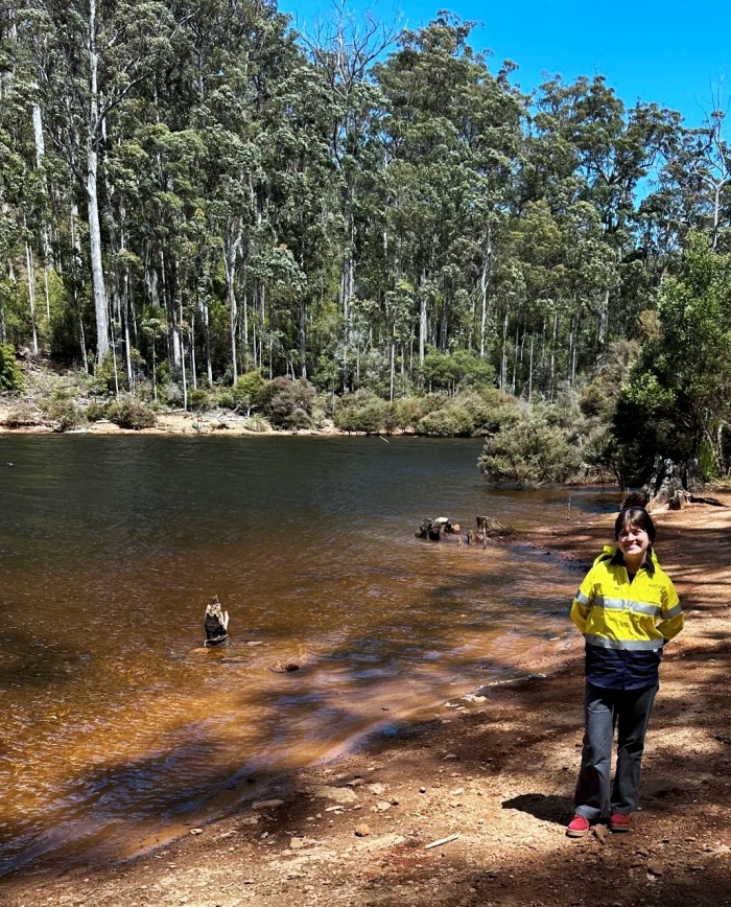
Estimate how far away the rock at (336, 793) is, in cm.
485.7
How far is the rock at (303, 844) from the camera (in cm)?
409.4
